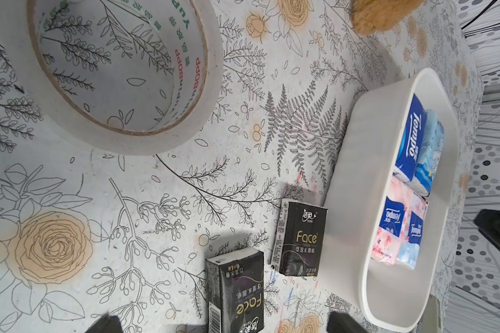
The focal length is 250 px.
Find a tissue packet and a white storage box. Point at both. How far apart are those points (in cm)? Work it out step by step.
Tissue packet: at (412, 139), depth ≈ 24.6 cm
White storage box: at (387, 290), depth ≈ 31.1 cm
Difference across the image ≈ 16.6 cm
Depth difference = 31.1 - 24.6 = 6.5 cm
Total distance = sqrt(difference across the image^2 + depth difference^2) = sqrt(16.6^2 + 6.5^2) = 17.8 cm
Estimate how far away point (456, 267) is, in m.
0.610
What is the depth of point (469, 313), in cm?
57.5
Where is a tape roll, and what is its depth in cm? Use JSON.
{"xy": [110, 37], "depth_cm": 15.0}
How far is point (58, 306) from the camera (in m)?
0.145
